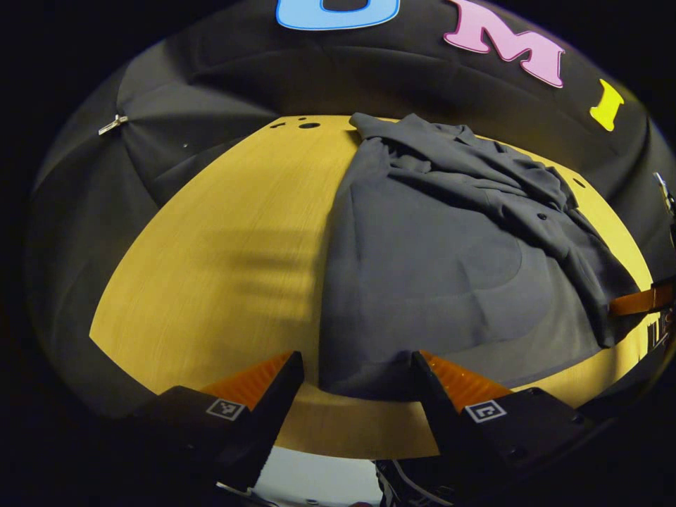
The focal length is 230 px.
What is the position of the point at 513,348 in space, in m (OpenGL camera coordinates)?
(0.133, -0.083, -0.119)

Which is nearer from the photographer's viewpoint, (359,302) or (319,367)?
(319,367)

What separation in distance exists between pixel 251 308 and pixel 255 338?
0.03 meters

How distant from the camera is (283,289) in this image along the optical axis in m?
0.18

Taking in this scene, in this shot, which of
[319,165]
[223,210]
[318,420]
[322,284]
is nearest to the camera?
[318,420]

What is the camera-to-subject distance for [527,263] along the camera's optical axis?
167mm

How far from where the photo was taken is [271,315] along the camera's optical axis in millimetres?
161

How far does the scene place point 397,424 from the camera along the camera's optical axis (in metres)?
0.10

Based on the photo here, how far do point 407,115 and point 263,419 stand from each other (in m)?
0.71

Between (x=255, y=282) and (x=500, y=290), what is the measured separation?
210 mm

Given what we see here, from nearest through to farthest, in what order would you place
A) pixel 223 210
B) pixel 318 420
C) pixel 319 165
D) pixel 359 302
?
pixel 318 420 < pixel 359 302 < pixel 223 210 < pixel 319 165

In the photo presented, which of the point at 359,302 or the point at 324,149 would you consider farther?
the point at 324,149

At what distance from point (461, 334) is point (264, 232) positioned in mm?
208

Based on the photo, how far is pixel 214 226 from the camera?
9.27 inches

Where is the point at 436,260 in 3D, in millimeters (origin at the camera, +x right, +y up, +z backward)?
(84, -7, -179)

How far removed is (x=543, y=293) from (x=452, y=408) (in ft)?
0.56

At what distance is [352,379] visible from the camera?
12.3 centimetres

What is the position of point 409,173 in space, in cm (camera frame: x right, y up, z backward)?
(8.6, 11.3, -25.2)

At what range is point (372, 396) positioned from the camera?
0.12 m

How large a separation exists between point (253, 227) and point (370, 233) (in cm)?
12.4

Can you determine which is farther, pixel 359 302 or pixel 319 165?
pixel 319 165

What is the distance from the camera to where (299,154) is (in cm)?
34.8

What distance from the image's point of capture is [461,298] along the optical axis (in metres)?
0.15
